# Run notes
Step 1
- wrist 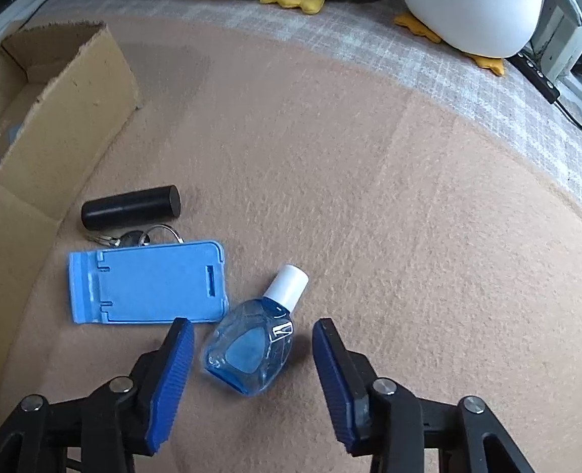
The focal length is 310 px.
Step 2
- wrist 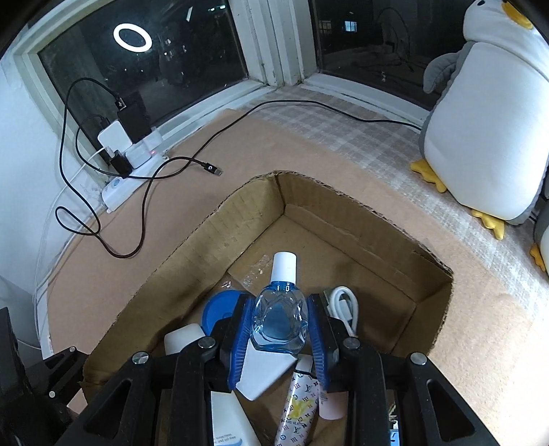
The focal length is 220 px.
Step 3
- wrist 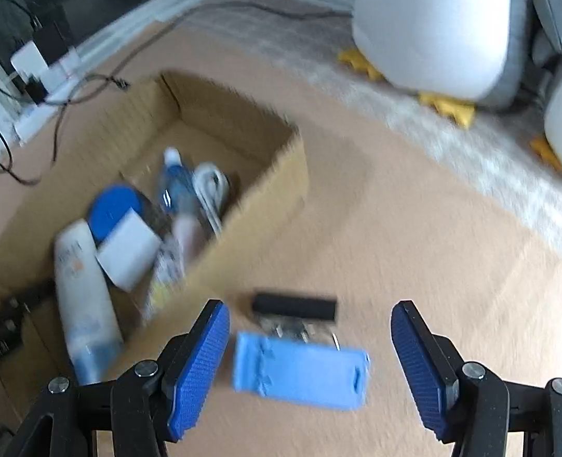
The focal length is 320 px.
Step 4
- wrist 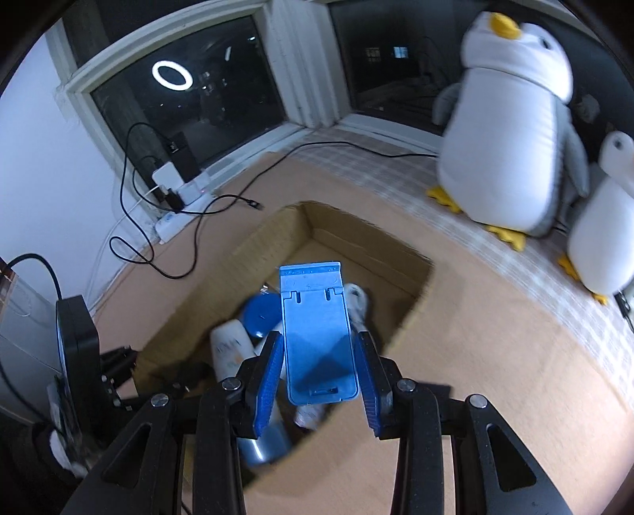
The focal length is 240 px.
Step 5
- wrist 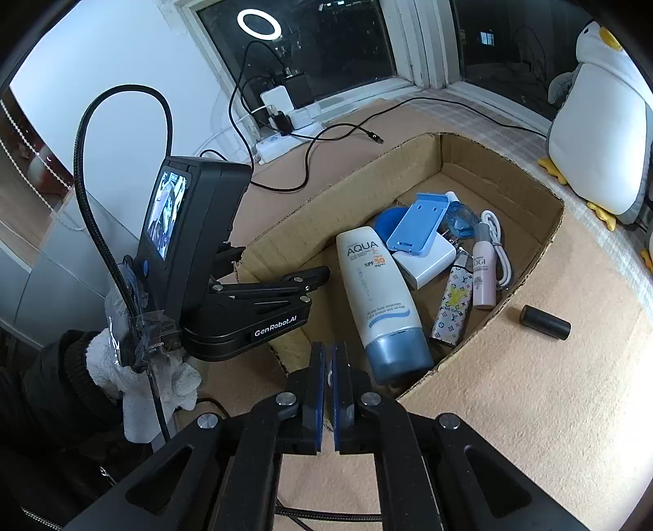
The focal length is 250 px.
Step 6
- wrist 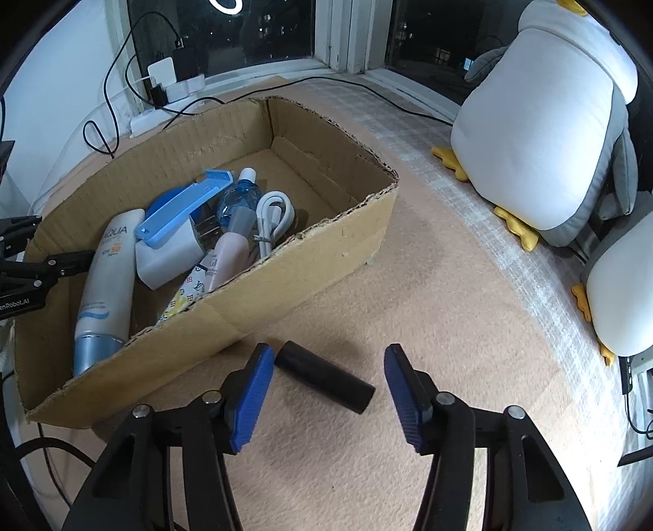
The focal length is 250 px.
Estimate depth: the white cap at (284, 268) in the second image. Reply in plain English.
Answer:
Close to 11.8cm.
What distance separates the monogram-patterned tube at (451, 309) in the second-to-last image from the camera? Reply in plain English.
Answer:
The monogram-patterned tube at (451, 309) in the second-to-last image sits about 18.1cm away.
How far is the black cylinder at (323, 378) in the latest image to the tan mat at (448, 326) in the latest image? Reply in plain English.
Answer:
Straight line: 8.5cm.
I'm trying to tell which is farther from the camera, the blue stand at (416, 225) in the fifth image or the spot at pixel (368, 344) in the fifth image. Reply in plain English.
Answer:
Probably the blue stand at (416, 225) in the fifth image.
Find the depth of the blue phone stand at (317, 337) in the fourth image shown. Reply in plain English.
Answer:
12.1cm, roughly.
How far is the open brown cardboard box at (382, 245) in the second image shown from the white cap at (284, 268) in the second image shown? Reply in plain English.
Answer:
roughly 8.0cm
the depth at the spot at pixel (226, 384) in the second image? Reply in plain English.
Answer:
The spot at pixel (226, 384) in the second image sits about 5.9cm away.
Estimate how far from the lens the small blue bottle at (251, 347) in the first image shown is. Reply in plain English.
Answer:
It's roughly 11.9cm from the lens.
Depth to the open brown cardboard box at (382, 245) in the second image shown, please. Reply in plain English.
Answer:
Roughly 15.0cm from the viewpoint.
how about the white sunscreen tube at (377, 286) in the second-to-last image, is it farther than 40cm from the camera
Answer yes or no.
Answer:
No
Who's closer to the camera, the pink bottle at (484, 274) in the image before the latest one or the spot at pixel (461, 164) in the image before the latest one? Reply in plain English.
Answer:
The pink bottle at (484, 274) in the image before the latest one, by the look of it.
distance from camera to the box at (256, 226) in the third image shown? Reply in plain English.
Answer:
18.6cm from the camera.
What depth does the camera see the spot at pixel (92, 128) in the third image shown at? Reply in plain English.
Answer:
It's 22.7cm away.
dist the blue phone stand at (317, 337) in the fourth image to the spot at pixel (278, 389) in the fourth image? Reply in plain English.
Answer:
Around 11.8cm, point to point.
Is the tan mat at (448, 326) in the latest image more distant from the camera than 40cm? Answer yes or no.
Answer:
No
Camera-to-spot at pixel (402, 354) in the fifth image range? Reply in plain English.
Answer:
Roughly 15.6cm from the viewpoint.
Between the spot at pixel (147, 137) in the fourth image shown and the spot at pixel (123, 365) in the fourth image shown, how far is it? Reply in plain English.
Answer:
roughly 39.1cm
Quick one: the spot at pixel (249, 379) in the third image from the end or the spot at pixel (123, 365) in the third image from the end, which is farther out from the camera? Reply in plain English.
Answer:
That's the spot at pixel (123, 365) in the third image from the end.
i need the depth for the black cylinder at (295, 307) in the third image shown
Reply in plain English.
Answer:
Close to 18.6cm.
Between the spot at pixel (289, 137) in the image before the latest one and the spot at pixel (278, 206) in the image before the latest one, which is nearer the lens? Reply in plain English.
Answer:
The spot at pixel (278, 206) in the image before the latest one is the nearer one.
